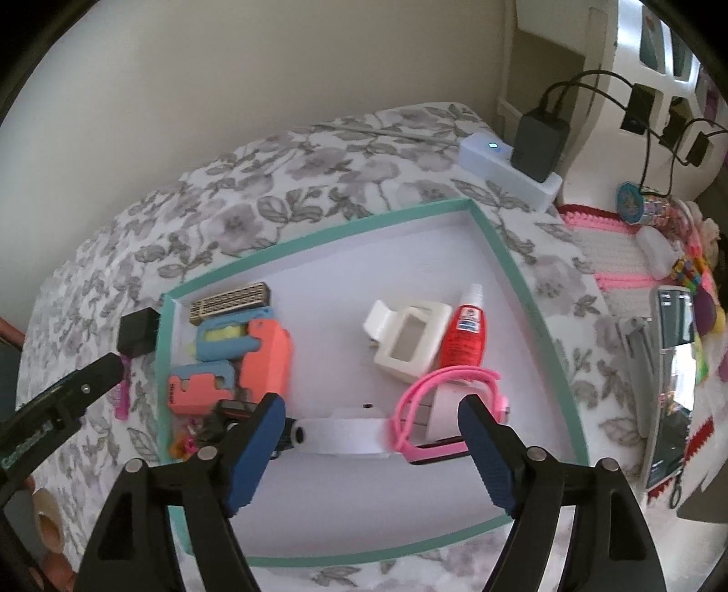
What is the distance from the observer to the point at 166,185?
0.366 meters

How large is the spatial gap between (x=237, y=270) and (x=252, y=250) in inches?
1.73

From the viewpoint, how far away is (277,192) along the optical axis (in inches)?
10.89

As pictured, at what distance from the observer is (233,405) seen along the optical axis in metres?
0.137

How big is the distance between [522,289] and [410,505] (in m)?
0.166

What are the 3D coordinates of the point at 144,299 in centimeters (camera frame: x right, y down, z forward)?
(-27.2, -2.7, 25.9)

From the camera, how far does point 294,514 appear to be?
156 mm

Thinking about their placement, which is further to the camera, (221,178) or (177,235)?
(221,178)

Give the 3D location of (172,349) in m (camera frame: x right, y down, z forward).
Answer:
(-0.177, 0.026, 0.207)

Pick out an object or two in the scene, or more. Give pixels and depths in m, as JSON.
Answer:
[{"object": "teal tray", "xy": [319, 237], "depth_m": 0.216}]

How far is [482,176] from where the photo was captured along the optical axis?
10.20 inches

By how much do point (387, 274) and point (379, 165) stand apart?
0.150 m

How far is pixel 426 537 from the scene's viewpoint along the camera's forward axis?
0.141m

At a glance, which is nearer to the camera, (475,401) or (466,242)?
(475,401)

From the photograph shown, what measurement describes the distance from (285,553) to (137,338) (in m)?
0.236

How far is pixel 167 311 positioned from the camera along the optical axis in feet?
0.695

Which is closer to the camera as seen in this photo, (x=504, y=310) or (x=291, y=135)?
(x=504, y=310)

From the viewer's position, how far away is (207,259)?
0.859 feet
